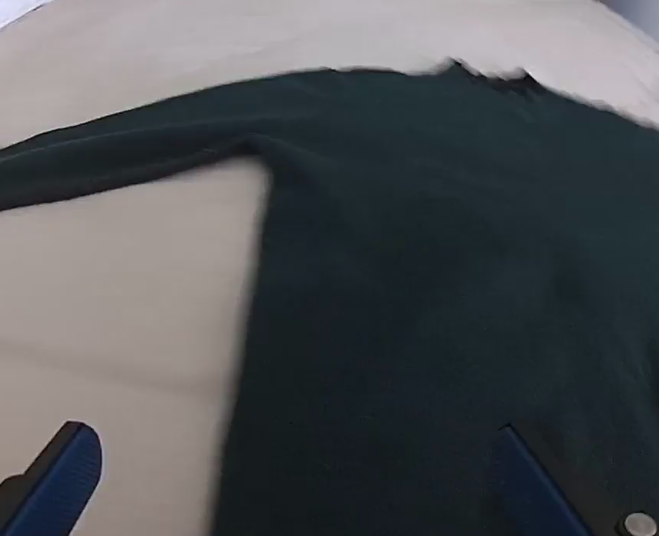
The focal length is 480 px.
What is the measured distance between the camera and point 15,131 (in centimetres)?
37.7

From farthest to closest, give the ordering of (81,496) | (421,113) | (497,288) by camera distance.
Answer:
(421,113), (497,288), (81,496)

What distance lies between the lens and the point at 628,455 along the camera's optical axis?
18.0 cm

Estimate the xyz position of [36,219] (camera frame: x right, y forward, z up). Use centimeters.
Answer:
(-20.5, 28.7, 3.6)

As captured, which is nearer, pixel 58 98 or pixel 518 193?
pixel 518 193

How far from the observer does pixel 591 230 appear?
0.292 meters

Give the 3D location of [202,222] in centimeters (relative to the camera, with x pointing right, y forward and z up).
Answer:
(-8.0, 29.0, 2.9)

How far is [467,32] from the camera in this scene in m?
0.620

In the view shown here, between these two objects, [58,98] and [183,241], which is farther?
[58,98]

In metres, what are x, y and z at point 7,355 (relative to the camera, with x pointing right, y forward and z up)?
(-0.172, 0.208, -0.046)

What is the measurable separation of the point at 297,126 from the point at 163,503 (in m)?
0.272

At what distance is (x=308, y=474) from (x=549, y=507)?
120 mm

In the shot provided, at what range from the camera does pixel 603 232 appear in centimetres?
29.2

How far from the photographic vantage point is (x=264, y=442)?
0.622 ft

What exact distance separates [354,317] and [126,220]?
165 millimetres

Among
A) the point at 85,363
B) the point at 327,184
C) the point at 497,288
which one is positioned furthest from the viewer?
the point at 327,184

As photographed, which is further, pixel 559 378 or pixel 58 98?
pixel 58 98

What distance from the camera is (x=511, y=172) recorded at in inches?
12.77

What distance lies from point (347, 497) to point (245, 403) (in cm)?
6.3

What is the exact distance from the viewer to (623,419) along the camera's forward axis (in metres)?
0.195

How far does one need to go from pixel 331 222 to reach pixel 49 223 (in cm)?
19.2

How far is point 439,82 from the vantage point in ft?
1.446

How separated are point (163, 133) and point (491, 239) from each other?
0.814 feet
